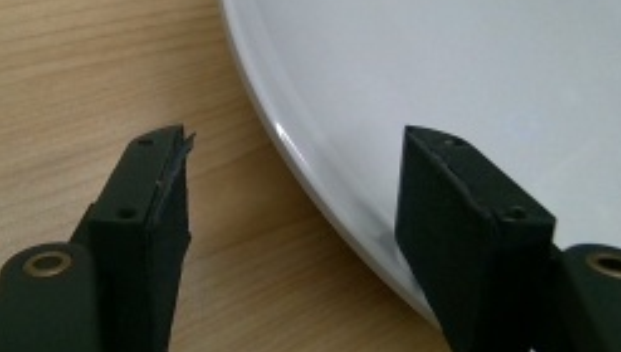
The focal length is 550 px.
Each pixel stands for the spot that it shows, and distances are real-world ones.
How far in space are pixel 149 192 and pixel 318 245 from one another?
0.240 ft

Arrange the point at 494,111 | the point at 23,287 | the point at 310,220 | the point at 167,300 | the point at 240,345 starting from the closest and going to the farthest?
1. the point at 23,287
2. the point at 167,300
3. the point at 240,345
4. the point at 310,220
5. the point at 494,111

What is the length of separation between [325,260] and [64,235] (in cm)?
6.4

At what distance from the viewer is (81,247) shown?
7.0 centimetres

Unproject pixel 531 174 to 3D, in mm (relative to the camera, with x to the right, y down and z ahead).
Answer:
(65, -1, 170)

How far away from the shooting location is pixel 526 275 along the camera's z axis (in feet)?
0.252

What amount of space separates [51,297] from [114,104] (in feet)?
0.283

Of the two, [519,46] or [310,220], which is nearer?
[310,220]

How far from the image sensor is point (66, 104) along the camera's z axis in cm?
13.2

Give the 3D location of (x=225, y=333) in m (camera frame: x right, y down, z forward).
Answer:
(-0.020, 0.035, 0.124)

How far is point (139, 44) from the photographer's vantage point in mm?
148

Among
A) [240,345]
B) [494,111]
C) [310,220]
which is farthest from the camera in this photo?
[494,111]

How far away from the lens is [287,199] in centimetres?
14.5

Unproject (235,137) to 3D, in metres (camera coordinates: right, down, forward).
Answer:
(-0.021, -0.011, 0.147)

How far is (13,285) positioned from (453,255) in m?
0.061

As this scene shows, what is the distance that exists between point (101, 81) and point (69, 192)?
0.108 ft

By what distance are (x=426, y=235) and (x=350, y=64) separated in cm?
7.4

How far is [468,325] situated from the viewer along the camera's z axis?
0.081 m

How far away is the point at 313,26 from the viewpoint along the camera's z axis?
15.1 centimetres

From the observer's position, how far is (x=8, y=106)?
12.6cm

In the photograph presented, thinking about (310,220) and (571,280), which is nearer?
(571,280)

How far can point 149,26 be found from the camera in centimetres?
15.2
